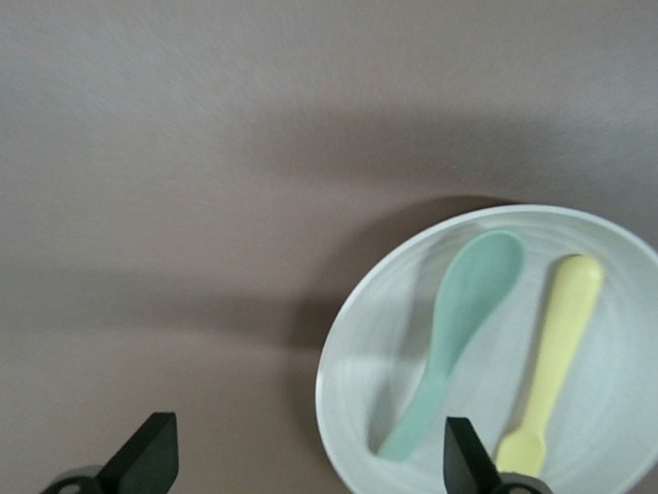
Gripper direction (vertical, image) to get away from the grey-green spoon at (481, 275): down.
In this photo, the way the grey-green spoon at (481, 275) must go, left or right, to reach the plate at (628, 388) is right.
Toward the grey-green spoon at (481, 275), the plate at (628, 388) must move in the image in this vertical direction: up.
